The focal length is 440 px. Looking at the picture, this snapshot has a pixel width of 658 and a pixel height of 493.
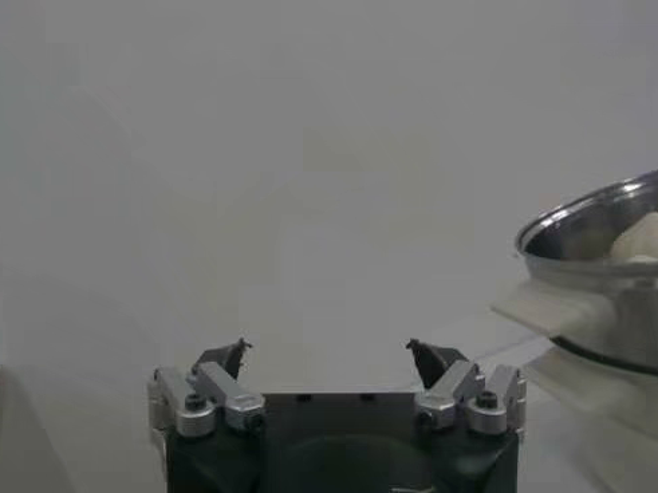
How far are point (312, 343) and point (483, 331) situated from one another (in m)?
0.26

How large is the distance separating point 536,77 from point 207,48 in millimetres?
467

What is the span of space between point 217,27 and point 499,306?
499 millimetres

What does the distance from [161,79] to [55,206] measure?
0.750ft

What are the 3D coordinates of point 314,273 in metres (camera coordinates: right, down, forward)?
(-0.022, 0.040, 0.646)

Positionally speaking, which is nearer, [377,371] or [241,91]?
[241,91]

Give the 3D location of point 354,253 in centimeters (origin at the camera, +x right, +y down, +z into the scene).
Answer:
(3.6, 1.1, 64.9)

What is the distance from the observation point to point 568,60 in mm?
649

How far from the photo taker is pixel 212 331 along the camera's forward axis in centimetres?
63.9

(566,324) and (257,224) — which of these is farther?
(257,224)

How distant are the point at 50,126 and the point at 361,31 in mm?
442

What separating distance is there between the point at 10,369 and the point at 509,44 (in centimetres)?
85.5

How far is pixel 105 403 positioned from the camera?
2.080ft

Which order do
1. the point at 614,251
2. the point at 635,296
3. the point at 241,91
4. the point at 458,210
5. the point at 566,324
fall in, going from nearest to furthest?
the point at 635,296
the point at 566,324
the point at 614,251
the point at 241,91
the point at 458,210

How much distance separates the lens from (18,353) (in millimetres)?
608

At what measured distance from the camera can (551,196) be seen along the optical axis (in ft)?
2.22

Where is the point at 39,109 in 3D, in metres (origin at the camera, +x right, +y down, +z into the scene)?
(-0.389, -0.185, 0.568)

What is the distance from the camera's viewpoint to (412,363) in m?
0.69

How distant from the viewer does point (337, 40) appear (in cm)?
60.5

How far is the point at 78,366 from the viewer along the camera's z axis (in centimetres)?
62.1

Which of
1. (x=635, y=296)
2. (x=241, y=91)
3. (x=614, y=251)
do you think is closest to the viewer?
(x=635, y=296)

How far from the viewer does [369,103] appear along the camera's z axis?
0.62m

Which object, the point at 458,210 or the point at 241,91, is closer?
the point at 241,91
